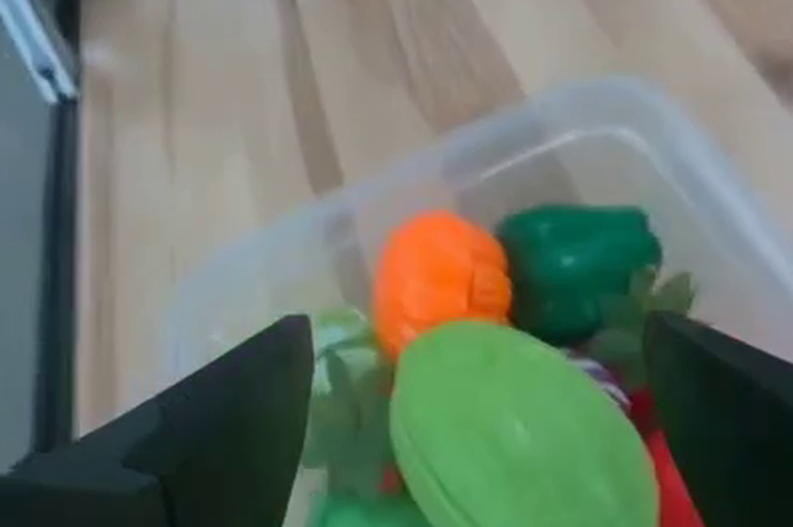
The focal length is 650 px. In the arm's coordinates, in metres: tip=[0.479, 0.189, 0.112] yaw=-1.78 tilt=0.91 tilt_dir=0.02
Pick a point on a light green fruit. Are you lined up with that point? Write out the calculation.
Light green fruit: at (526, 442)
Spot straight below the gripper: (514, 394)
Error right in the picture ≈ 0.002 m
Error up in the picture ≈ -0.011 m
Picture right, in the arm's axes = (cos(yaw), sin(yaw)) = (cos(-1.78), sin(-1.78)) = (-0.208, -0.978)
Picture up, in the arm's axes = (-sin(yaw), cos(yaw)) = (0.978, -0.208)
Move = error right · picture right + error up · picture up = 0.002 · (-0.208, -0.978) + (-0.011) · (0.978, -0.208) = (-0.011, 0.000) m
Goal = tip + move = (0.479, 0.189) + (-0.011, 0.000) = (0.468, 0.189) m
Length of the move = √((-0.011)² + 0.000²) = 0.011 m
Lined up (within 0.02 m)? 0.011 < 0.02, so yes
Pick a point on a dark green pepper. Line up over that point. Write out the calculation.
Dark green pepper: at (580, 262)
Spot straight below the gripper: (514, 394)
Error right in the picture ≈ 0.017 m
Error up in the picture ≈ 0.050 m
Picture right, in the arm's axes = (cos(yaw), sin(yaw)) = (cos(-1.78), sin(-1.78)) = (-0.208, -0.978)
Picture up, in the arm's axes = (-sin(yaw), cos(yaw)) = (0.978, -0.208)
Move = error right · picture right + error up · picture up = 0.017 · (-0.208, -0.978) + 0.050 · (0.978, -0.208) = (0.045, -0.027) m
Goal = tip + move = (0.479, 0.189) + (0.045, -0.027) = (0.524, 0.162) m
Length of the move = √(0.045² + (-0.027)²) = 0.052 m
Lined up before the move (within 0.02 m)? 0.052 ≥ 0.02, so no
